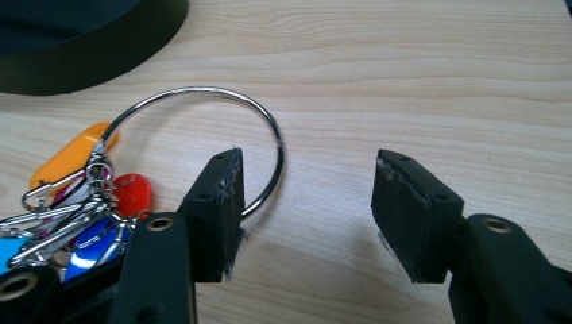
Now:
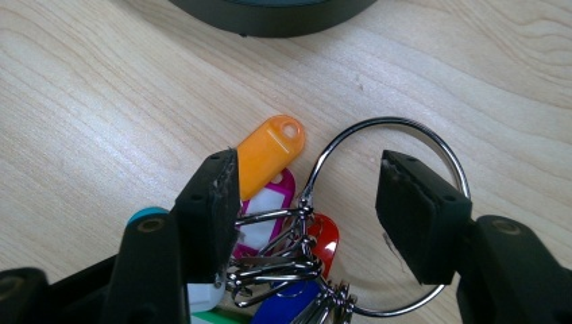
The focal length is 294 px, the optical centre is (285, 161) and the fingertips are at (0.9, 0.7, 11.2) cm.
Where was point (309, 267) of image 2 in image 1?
[98, 203]
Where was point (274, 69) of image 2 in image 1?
[94, 103]
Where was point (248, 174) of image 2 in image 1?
[59, 168]
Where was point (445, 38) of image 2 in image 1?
[219, 45]
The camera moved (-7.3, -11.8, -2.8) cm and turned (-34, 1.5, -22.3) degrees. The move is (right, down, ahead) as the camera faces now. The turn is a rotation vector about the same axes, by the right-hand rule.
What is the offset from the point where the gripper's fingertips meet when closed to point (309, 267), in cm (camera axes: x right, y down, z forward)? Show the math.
Same point in image 1: (98, 203)
Lens distortion: small
Corrected for the turn = (98, 203) rotated by (34, -1.5, 22.3) degrees = (87, -76)
Parallax in y = -76 - 267 = -343 px
Pixels from centre = -76 - 161 = -237 px
Depth = (focal length * move down - pixels from centre * move ahead) / parallax = (294 * (-11.8) - (-237) * (-2.8)) / (-343) = (-3469.2 - 663.6) / (-343) = -4132.8 / (-343) = 12.0 cm
Right of the camera = (x - centre x) * depth / focal length = (309 - 285) * 12.0 / 294 = 1.0 cm
Down from the camera = (y - centre y) * depth / focal length = (267 - 161) * 12.0 / 294 = 4.3 cm
Offset = (right, down, depth) - fingertips = (1.0, 4.3, 12.0) - (0.9, 0.7, 11.2) = (0.1, 3.6, 0.8) cm
Is that point where the fingertips would close? no
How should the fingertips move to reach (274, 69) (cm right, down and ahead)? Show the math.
Same point in image 1: (94, 103)
Lens distortion: small
Corrected for the turn = (94, 103) rotated by (34, -1.5, 22.3) degrees = (80, -267)
Parallax in y = -267 - 69 = -336 px
Pixels from centre = -267 - 161 = -428 px
Depth = (focal length * move down - pixels from centre * move ahead) / parallax = (294 * (-11.8) - (-428) * (-2.8)) / (-336) = (-3469.2 - 1198.4) / (-336) = -4667.6 / (-336) = 13.9 cm
Right of the camera = (x - centre x) * depth / focal length = (274 - 285) * 13.9 / 294 = -0.5 cm
Down from the camera = (y - centre y) * depth / focal length = (69 - 161) * 13.9 / 294 = -4.3 cm
Offset = (right, down, depth) - fingertips = (-0.5, -4.3, 13.9) - (0.9, 0.7, 11.2) = (-1.4, -5.0, 2.7) cm
Is that point where the fingertips would close? no
